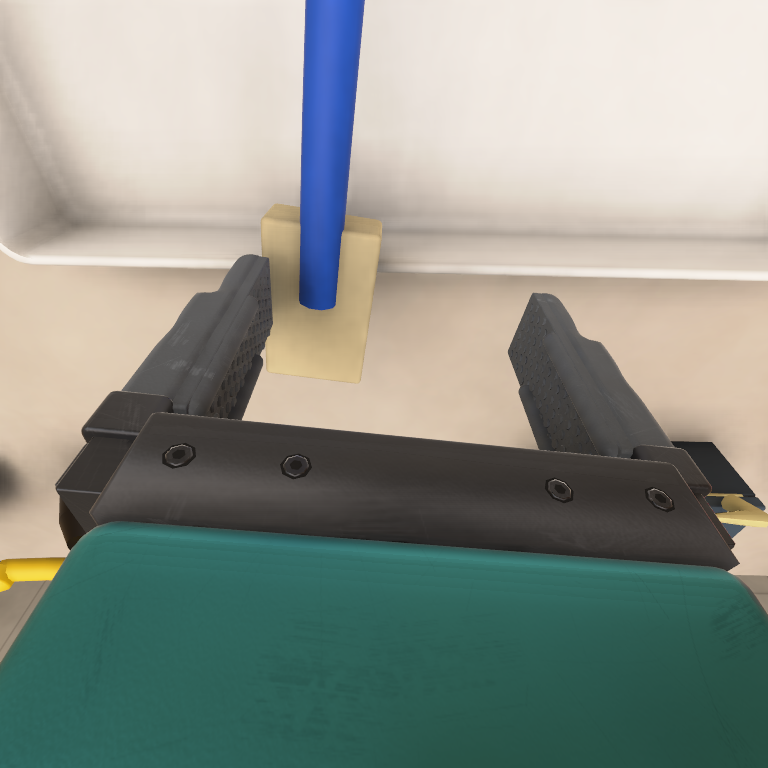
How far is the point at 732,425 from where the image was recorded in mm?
304

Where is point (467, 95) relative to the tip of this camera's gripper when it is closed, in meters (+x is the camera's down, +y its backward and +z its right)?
(-0.095, -0.019, 0.030)

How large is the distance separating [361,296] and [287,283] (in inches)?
1.15

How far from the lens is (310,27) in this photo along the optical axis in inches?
4.21

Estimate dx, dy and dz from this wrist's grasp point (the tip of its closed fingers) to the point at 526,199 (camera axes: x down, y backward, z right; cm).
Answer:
(-6.3, -4.6, 6.5)

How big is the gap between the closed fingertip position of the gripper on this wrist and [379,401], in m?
0.148

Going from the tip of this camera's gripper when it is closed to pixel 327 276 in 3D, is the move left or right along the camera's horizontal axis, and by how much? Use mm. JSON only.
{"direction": "left", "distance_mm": 27}

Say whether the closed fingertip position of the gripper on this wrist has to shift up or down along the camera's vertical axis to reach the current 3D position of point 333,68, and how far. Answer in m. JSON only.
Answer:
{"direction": "up", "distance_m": 0.059}

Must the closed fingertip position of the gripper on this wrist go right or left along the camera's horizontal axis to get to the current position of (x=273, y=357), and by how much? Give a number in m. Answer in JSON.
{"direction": "left", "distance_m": 0.055}

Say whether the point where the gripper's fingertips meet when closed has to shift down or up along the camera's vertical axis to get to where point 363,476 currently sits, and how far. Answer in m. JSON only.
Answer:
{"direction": "down", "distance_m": 0.043}

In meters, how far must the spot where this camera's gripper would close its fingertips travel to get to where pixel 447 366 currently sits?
0.127

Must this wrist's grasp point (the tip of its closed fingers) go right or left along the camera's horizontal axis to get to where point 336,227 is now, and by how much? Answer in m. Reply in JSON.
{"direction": "left", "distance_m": 0.022}

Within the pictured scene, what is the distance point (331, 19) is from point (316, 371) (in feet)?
0.394

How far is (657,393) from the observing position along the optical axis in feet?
0.932

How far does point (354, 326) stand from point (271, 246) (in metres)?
0.044

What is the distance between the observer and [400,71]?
165 mm

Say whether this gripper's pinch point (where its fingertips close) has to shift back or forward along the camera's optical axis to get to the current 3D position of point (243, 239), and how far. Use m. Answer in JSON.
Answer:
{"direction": "forward", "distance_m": 0.040}

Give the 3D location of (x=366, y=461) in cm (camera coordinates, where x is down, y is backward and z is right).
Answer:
(1.3, -6.5, -0.3)

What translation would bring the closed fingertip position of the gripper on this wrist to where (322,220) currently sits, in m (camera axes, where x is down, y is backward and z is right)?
(-0.027, 0.016, -0.026)

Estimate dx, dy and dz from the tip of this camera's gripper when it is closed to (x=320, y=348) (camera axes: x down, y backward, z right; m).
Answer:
(0.013, -0.023, -0.033)
